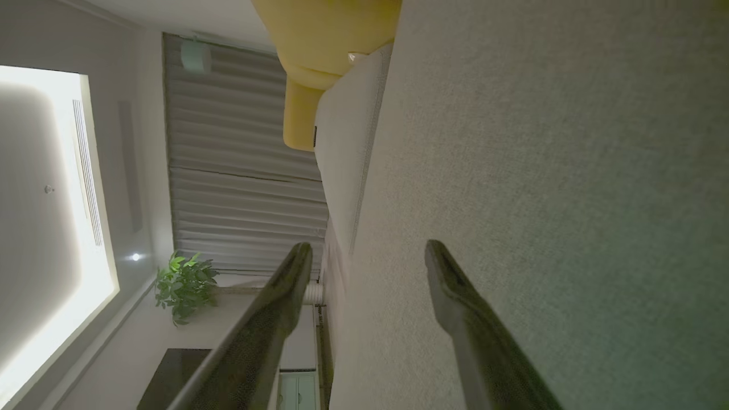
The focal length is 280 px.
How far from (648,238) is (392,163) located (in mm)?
233

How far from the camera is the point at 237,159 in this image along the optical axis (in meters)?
3.662

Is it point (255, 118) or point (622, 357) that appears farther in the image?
point (255, 118)

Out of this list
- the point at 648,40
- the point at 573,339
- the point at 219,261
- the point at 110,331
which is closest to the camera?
the point at 648,40

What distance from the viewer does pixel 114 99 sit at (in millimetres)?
2800

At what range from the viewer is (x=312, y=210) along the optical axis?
410.1 centimetres

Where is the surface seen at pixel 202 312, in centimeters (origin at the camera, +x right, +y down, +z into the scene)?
(-199.8, 103.9, 341.9)

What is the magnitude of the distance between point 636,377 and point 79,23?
3.738m

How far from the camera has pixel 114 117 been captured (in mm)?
2839

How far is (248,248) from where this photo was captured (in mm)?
4156

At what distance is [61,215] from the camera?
221.7 cm

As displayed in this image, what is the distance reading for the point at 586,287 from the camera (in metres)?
0.106

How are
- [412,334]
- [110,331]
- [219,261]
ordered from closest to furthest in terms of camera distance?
[412,334] < [110,331] < [219,261]

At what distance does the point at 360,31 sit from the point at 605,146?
685mm

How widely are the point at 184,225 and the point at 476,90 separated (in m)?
4.495

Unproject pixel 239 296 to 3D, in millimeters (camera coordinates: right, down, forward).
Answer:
(-1689, 923, 3765)

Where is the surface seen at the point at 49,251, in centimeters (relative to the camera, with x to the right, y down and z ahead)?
(-253.4, 19.4, 213.5)

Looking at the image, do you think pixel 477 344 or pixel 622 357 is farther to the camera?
pixel 622 357

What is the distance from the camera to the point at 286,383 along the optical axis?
93.69 inches

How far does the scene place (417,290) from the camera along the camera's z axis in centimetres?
22.0

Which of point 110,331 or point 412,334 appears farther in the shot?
point 110,331

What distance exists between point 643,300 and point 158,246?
476.8 centimetres

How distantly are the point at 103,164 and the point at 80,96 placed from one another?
27.67 inches
